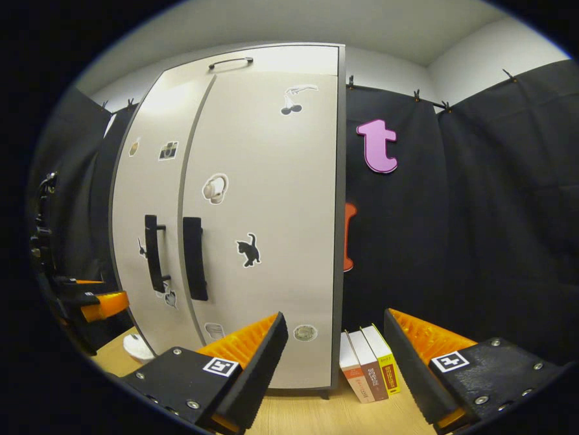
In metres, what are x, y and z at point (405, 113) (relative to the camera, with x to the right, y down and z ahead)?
(0.580, -0.632, 0.829)

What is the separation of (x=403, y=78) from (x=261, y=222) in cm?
172.0

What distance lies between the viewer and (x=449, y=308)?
25.18 inches

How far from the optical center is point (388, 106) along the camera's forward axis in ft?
2.75

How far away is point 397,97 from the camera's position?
2.807 ft

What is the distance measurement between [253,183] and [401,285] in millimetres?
741

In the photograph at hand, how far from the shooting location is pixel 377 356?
1.084 feet

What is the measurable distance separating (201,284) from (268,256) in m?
0.12

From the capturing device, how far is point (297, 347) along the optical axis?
0.32 meters

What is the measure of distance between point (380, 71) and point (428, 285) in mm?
1654

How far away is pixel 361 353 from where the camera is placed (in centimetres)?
36.0

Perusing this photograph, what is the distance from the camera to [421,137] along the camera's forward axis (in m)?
0.79

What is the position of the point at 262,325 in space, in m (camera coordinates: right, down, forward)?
(-0.023, 0.088, 0.130)

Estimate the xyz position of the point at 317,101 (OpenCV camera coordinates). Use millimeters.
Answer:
(41, -247, 329)

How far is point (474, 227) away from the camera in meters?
0.60

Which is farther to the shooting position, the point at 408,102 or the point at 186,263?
the point at 408,102

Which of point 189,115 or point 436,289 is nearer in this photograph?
point 189,115

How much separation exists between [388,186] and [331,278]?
60.4 centimetres

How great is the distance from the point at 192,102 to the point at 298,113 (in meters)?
0.22

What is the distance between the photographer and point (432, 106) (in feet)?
2.71
